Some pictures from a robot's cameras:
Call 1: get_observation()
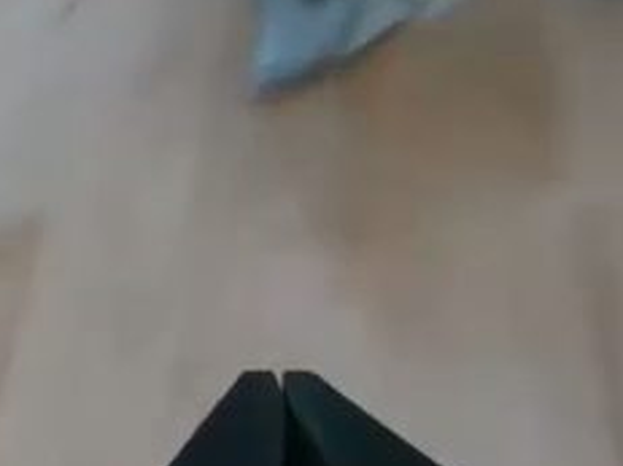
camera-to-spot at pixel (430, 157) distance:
0.228 m
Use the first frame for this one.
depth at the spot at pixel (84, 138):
0.265 m
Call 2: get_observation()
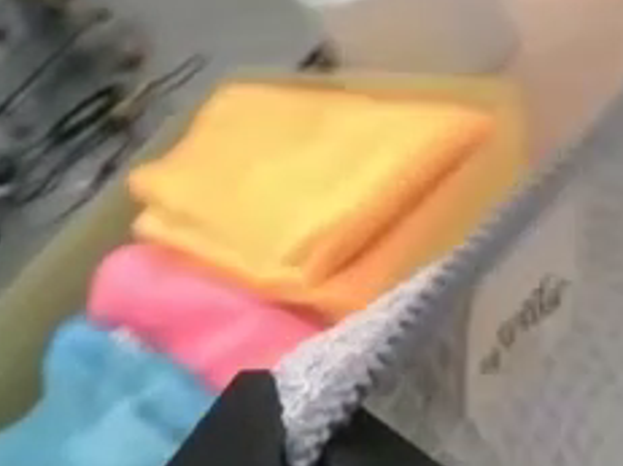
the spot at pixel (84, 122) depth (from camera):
2.728 m
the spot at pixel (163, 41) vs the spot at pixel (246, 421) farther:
the spot at pixel (163, 41)
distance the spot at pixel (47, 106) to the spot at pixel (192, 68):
0.601 m
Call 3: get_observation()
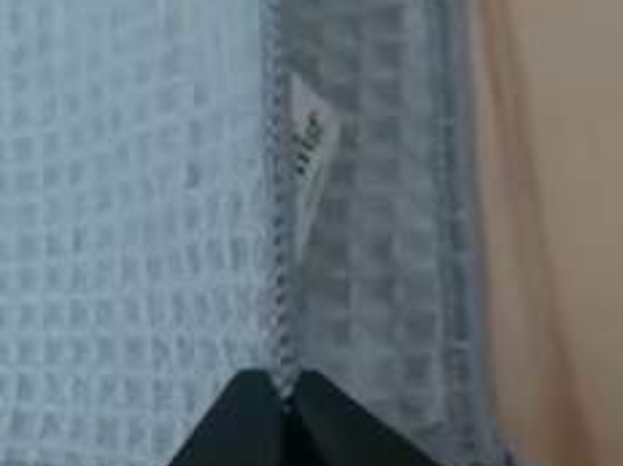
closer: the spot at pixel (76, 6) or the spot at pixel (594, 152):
the spot at pixel (594, 152)
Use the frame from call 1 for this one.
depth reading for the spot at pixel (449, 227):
0.214 m
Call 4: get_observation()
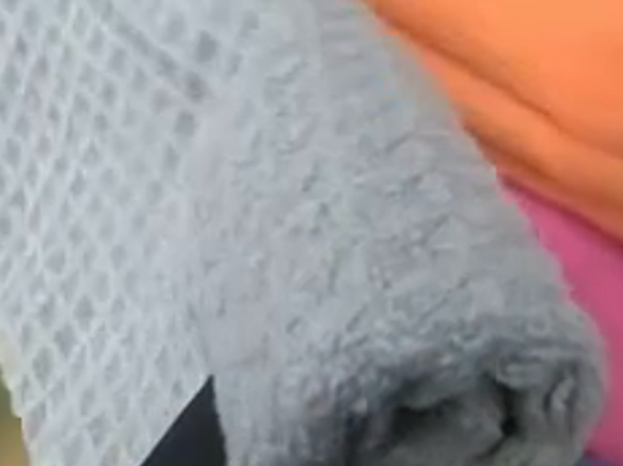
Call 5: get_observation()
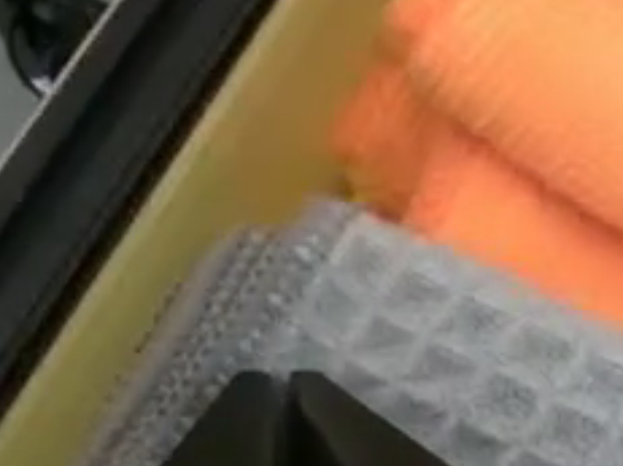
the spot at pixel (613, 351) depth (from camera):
0.111 m
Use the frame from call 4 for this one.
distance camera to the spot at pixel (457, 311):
0.071 m
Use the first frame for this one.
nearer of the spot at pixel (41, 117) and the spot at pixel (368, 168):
the spot at pixel (368, 168)
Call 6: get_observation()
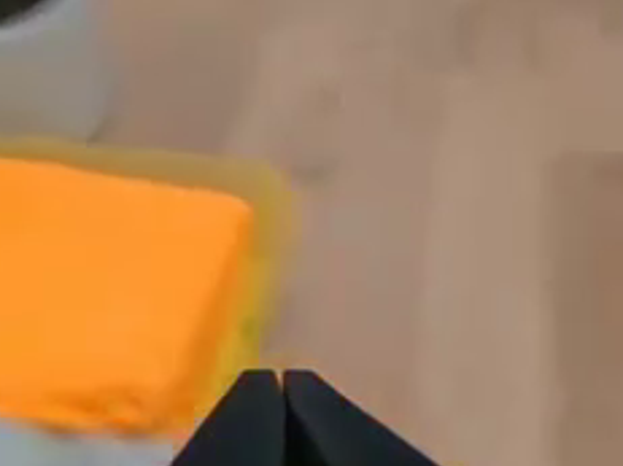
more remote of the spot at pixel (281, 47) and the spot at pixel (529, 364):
the spot at pixel (281, 47)
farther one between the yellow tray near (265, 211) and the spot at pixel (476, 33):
the spot at pixel (476, 33)
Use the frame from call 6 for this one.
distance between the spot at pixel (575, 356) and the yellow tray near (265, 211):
0.133 m
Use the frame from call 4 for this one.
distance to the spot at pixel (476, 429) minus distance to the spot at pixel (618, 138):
-0.089 m
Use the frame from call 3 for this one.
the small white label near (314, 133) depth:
0.161 m
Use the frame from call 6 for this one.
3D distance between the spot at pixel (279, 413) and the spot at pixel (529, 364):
0.266 m
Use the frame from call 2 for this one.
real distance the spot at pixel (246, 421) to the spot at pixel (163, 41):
2.982 m
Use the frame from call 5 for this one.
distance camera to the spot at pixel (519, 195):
0.124 m
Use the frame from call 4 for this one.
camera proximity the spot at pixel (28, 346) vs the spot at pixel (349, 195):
the spot at pixel (349, 195)
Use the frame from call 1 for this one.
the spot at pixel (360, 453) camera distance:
0.081 m
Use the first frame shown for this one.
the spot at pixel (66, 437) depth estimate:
0.203 m
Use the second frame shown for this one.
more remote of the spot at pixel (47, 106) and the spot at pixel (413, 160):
the spot at pixel (47, 106)
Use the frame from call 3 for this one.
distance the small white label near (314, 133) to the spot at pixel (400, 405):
0.051 m
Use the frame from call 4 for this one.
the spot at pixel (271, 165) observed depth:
0.099 m
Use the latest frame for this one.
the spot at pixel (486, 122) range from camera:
0.430 m
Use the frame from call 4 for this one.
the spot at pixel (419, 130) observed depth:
0.094 m
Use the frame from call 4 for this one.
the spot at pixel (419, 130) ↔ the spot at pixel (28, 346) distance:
0.089 m
